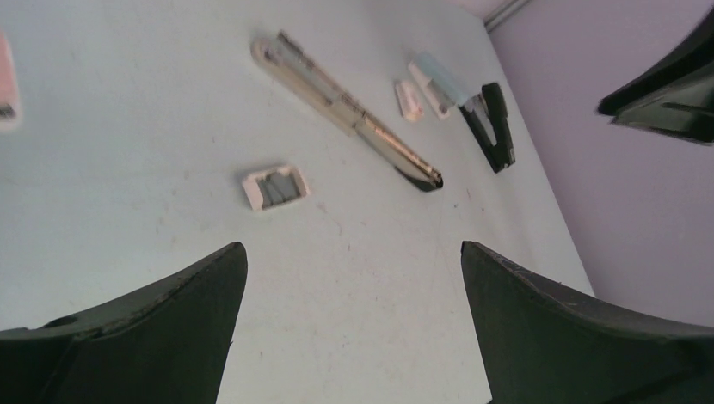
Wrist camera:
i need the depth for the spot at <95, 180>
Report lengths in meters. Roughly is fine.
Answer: 0.27
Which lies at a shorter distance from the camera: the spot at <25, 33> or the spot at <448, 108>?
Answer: spot at <25, 33>
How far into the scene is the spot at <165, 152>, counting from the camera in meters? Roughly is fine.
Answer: 0.31
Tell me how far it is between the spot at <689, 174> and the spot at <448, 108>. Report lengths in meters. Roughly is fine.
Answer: 0.46
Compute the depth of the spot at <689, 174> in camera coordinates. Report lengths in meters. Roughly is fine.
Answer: 0.66
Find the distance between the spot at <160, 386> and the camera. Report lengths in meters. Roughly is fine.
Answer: 0.08
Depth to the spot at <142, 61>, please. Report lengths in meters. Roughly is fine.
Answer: 0.33
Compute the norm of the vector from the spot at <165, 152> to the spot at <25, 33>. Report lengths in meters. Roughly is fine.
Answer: 0.13
